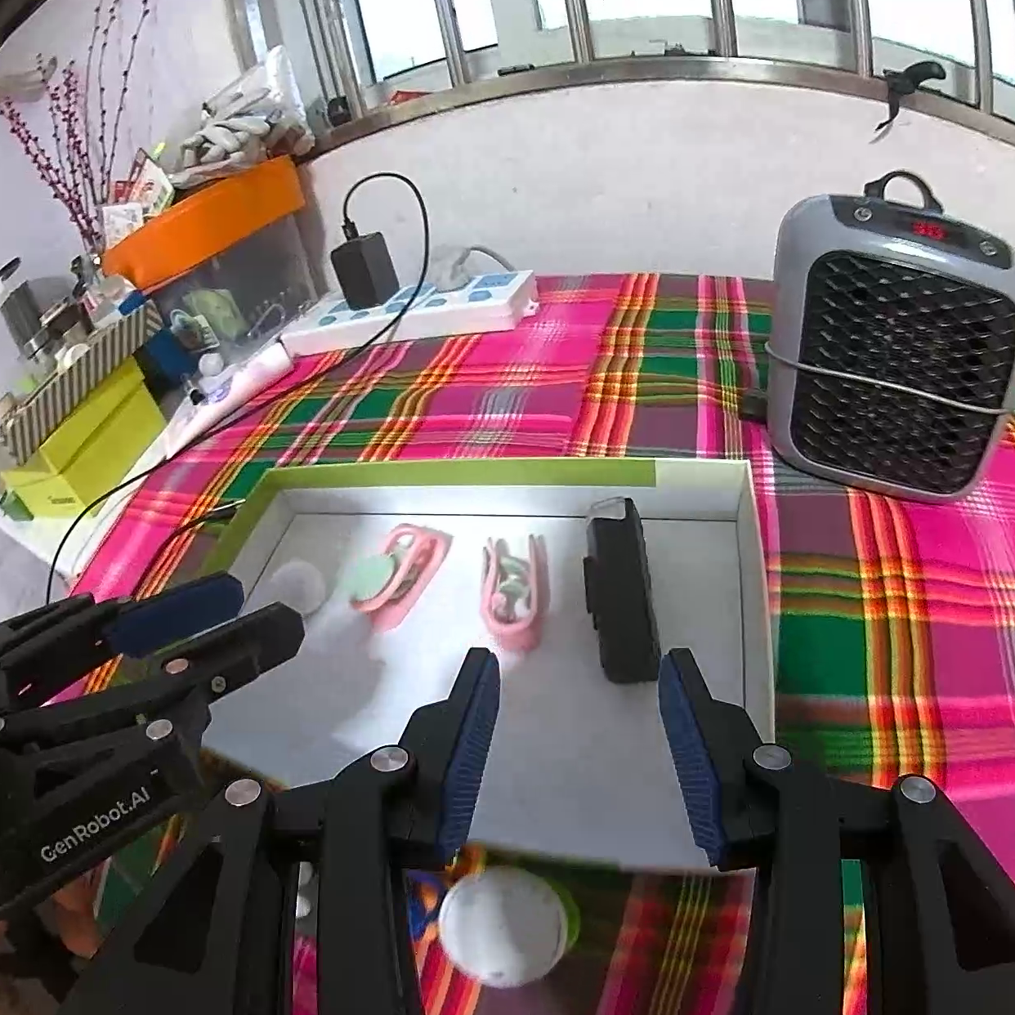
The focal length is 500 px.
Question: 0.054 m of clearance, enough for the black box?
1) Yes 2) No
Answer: 1)

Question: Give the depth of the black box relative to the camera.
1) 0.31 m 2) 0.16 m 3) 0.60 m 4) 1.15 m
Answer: 2)

